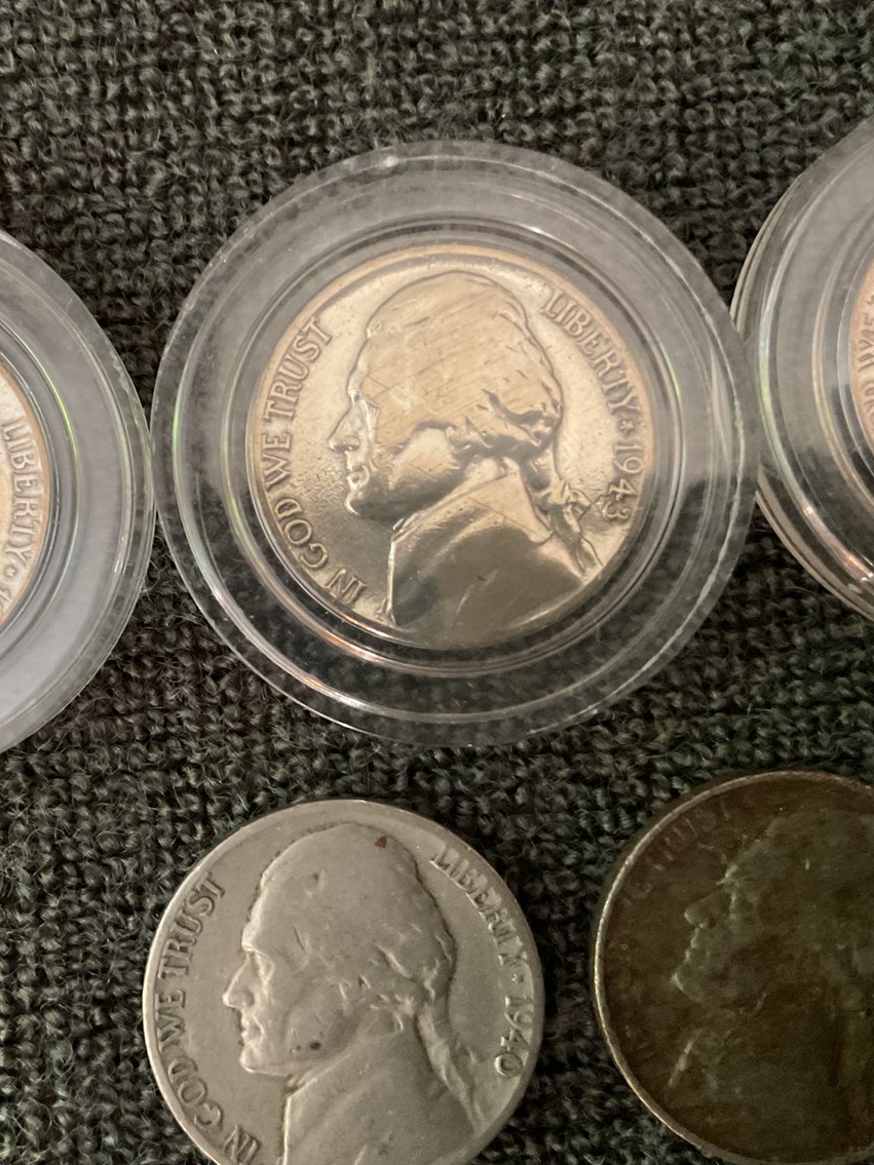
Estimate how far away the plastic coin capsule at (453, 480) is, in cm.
7.0
